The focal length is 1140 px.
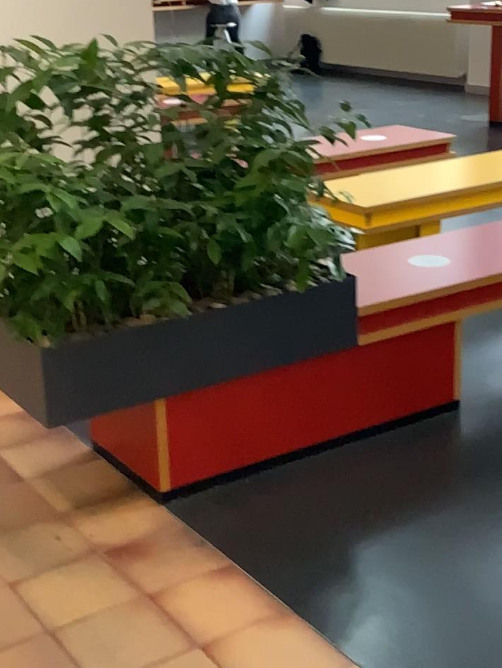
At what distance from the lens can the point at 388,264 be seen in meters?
3.66

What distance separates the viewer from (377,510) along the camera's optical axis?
3.11 metres

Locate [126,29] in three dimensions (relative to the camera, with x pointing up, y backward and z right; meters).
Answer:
(1.04, -3.84, -0.42)

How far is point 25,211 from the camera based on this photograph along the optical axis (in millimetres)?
2901

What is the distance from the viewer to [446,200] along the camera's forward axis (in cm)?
453

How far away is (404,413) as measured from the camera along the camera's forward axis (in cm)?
365

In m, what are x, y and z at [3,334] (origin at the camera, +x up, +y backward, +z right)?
(0.00, -2.93, -0.63)

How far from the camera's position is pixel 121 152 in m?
3.01

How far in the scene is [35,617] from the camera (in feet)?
8.74

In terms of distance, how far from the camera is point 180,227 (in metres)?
2.99

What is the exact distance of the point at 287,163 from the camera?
309cm

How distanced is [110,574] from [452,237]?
5.98ft

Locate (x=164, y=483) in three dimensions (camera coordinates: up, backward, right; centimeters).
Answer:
(-42, -324, -24)
